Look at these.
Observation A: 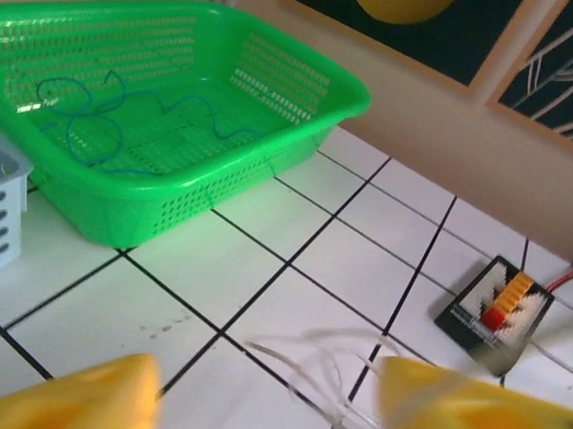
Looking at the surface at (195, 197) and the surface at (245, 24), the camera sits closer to the surface at (195, 197).
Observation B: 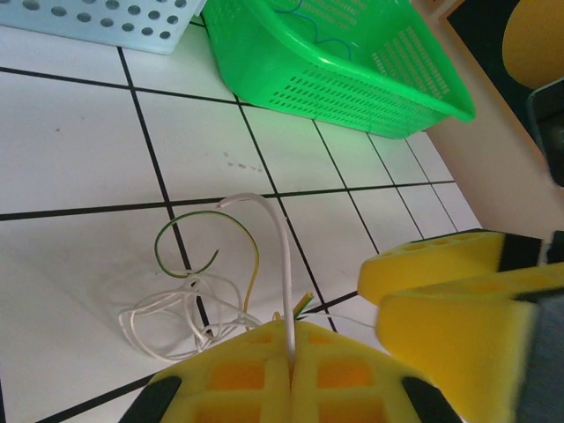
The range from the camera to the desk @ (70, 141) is twenty-one centimetres.
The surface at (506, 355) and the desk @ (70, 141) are twenty-four centimetres apart.
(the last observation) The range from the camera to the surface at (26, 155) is twenty centimetres.
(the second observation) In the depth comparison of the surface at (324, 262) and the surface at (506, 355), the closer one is the surface at (506, 355).
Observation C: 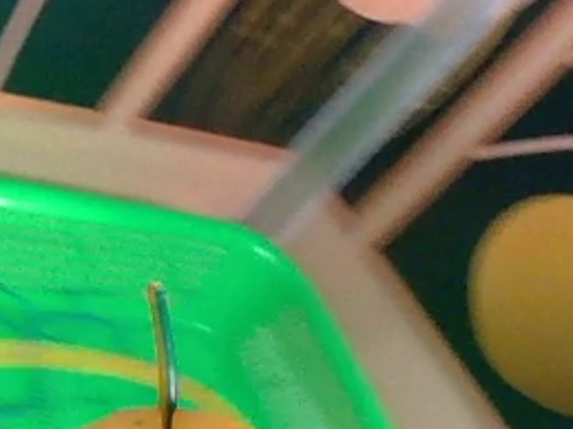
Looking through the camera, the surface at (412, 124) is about eighty-seven centimetres away.
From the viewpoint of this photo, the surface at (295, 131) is eighty-eight centimetres away.
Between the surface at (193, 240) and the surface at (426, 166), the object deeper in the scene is the surface at (426, 166).
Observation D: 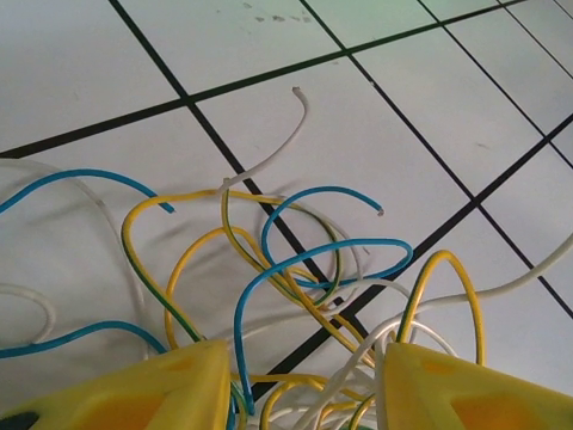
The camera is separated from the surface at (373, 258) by eighteen centimetres.
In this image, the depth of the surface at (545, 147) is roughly twenty-eight centimetres.
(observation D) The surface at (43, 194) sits fourteen centimetres from the camera.
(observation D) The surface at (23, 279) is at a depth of thirteen centimetres.
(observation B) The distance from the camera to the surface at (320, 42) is forty-nine centimetres.
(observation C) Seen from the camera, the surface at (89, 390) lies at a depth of sixty-four centimetres.
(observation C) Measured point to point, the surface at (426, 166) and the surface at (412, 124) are four centimetres apart.
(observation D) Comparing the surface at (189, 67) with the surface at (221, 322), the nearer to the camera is the surface at (221, 322).
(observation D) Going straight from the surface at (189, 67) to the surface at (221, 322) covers eleven centimetres.
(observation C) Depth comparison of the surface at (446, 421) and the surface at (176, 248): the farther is the surface at (446, 421).
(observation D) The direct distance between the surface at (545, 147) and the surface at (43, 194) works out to twenty-seven centimetres.
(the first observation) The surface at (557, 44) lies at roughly fifty-three centimetres from the camera.
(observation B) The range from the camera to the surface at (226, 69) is thirty-one centimetres.
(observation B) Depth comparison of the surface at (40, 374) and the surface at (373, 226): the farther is the surface at (373, 226).
